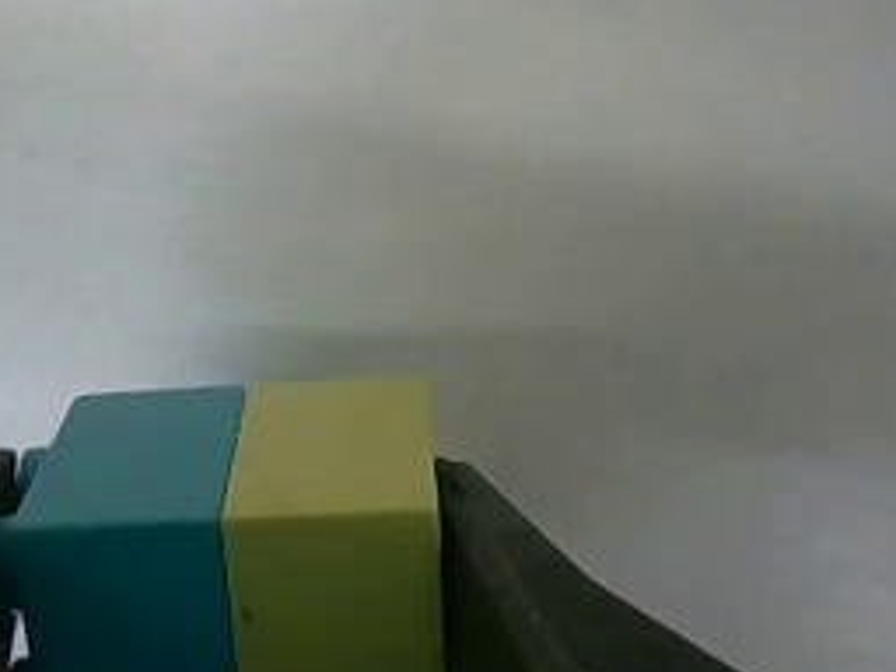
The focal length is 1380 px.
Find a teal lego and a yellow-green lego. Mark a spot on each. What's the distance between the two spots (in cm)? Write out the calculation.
Teal lego: at (106, 561), depth ~ 12.2 cm
Yellow-green lego: at (330, 491), depth ~ 12.3 cm
Difference in the image plane ~ 2.1 cm
Depth difference = 12.3 - 12.2 = 0.1 cm
Straight-line distance = sqrt(difference in the image plane**2 + depth difference**2) = sqrt(2.1**2 + 0.1**2) = 2.1 cm
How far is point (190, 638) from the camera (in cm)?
12.4
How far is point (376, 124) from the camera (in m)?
0.176
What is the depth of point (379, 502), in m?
0.121
